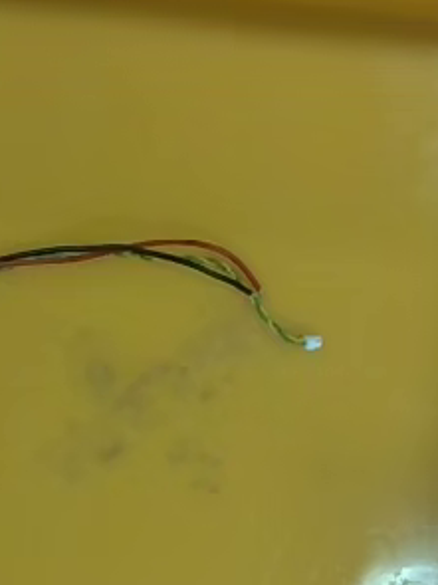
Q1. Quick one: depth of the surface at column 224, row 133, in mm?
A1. Approx. 253 mm

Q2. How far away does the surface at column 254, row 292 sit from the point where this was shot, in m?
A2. Approx. 0.266 m

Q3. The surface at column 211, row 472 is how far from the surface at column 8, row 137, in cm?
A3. Approx. 13.4 cm

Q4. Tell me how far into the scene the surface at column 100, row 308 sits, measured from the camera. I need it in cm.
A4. Approx. 26.2 cm

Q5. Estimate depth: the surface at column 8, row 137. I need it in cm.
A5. Approx. 24.5 cm

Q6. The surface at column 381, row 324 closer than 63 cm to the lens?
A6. Yes

